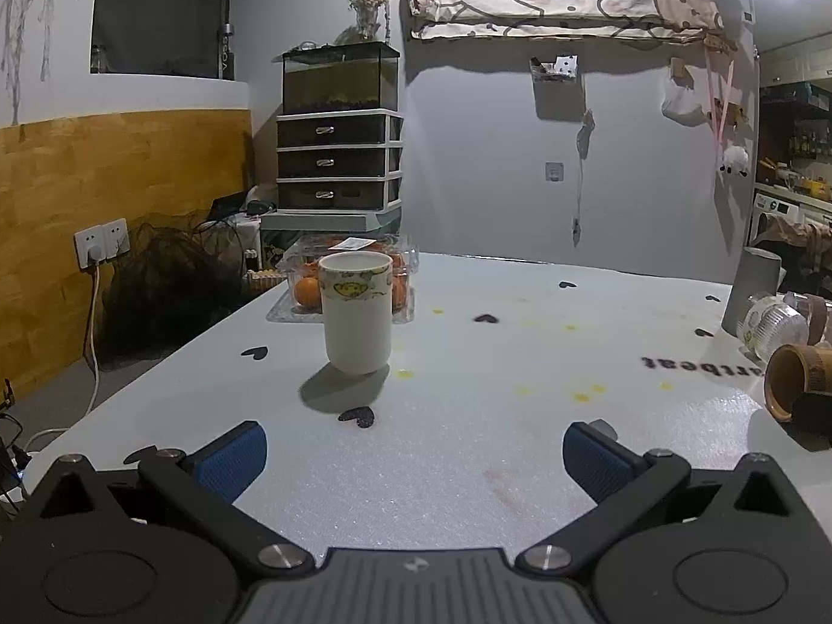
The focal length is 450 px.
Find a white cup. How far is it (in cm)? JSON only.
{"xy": [353, 279], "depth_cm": 36.1}
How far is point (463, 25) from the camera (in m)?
1.103
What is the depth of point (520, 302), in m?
0.587
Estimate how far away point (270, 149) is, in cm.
143.2
